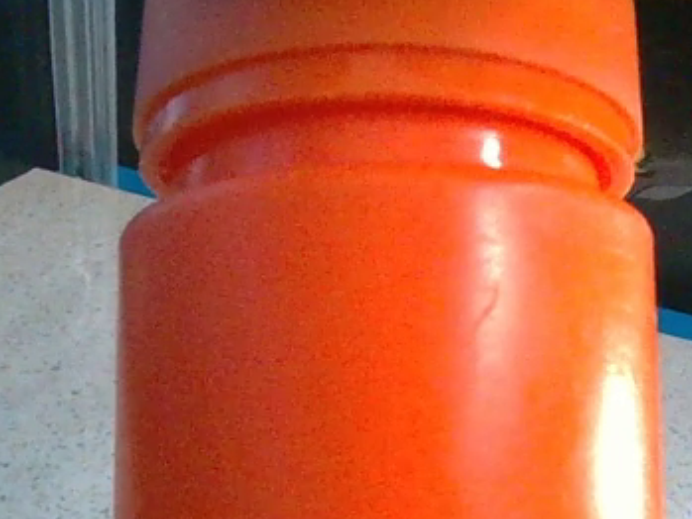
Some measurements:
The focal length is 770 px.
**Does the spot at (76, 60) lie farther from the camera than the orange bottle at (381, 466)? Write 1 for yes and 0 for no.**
1

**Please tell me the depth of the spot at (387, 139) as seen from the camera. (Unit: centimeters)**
5.7 cm

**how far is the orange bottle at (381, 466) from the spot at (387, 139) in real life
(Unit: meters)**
0.023 m

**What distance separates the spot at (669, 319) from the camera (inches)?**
24.6 in

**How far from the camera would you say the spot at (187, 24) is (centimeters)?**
6.4 cm

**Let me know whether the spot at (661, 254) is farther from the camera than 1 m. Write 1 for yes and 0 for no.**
0

